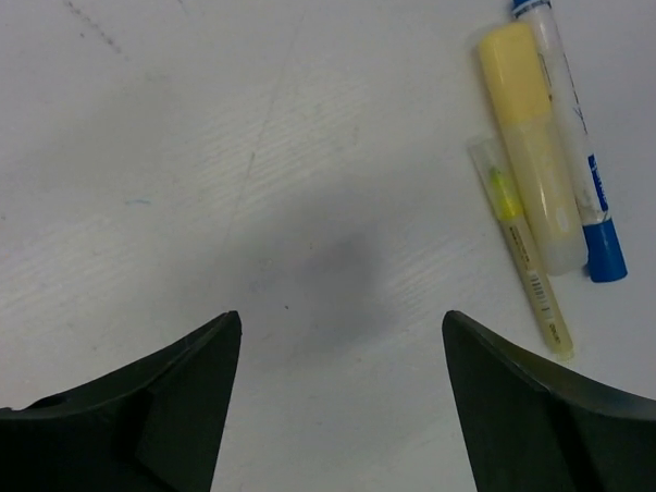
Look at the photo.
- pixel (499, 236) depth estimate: 20.8 centimetres.
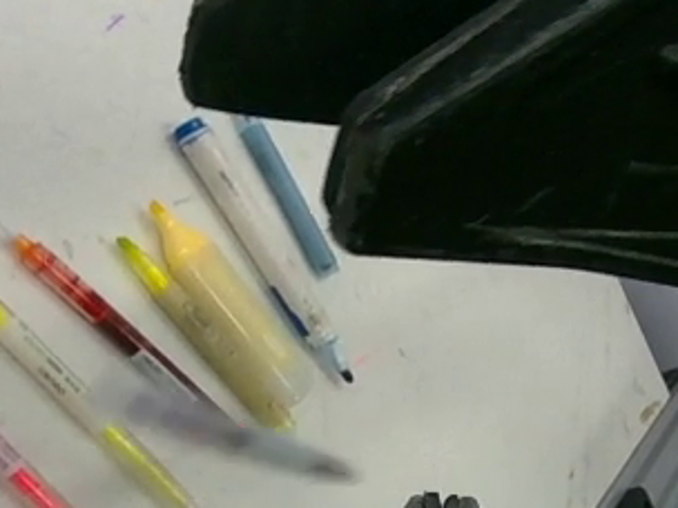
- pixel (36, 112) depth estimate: 36.7 centimetres.
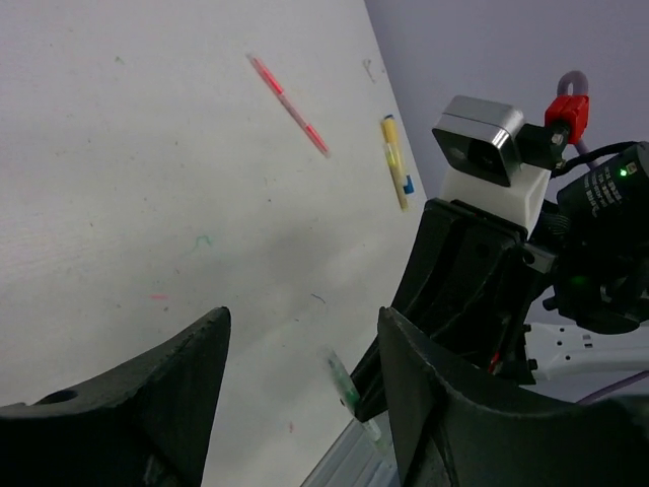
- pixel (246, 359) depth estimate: 32.5 centimetres.
